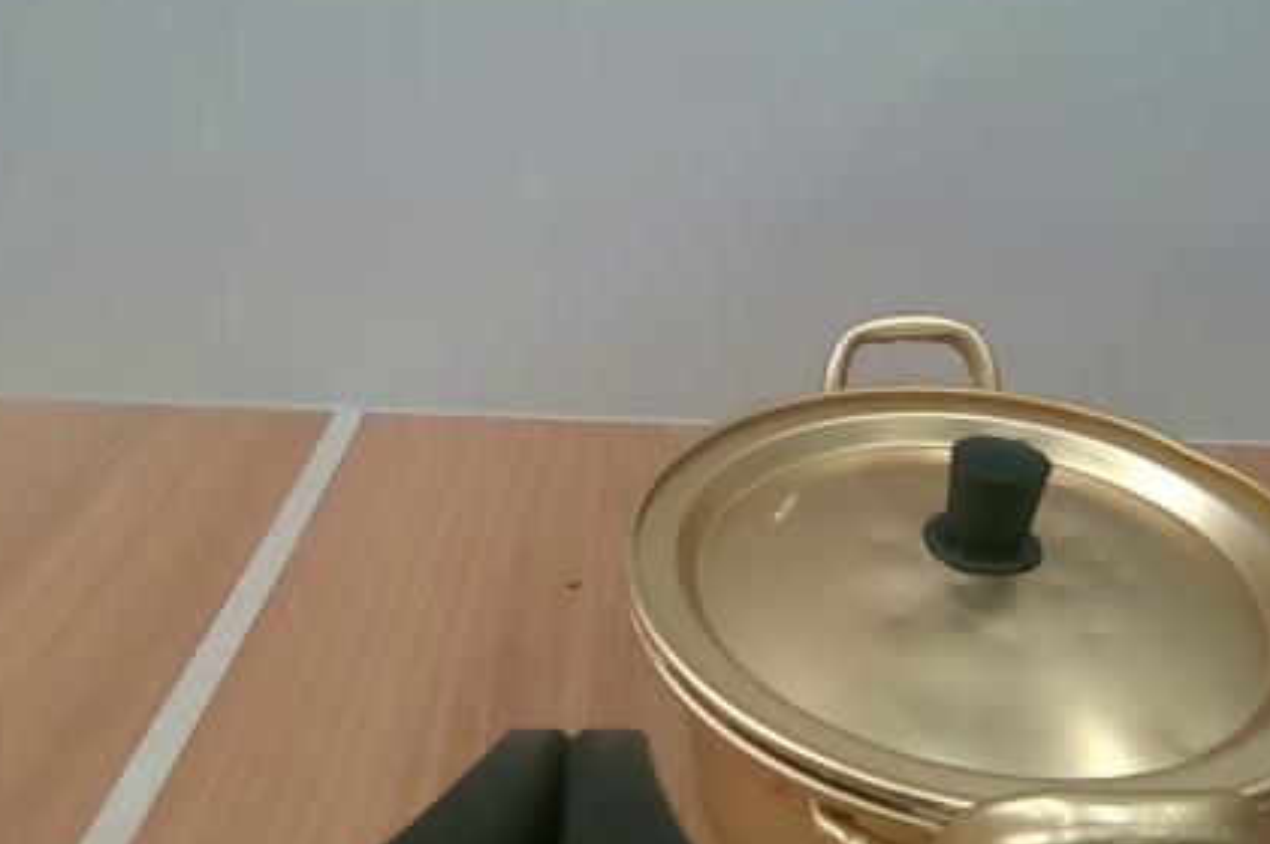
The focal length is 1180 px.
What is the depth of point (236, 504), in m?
0.424
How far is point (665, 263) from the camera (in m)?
0.451
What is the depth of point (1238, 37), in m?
0.399
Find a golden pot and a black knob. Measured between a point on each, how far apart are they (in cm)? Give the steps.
Golden pot: pixel (1003, 655), depth ≈ 24.6 cm
Black knob: pixel (996, 474), depth ≈ 26.0 cm
Difference across the image ≈ 3.8 cm
Depth difference = 26.0 − 24.6 = 1.4 cm
Distance = √(difference across the image² + depth difference²) = √(3.8² + 1.4²) = 4.0 cm
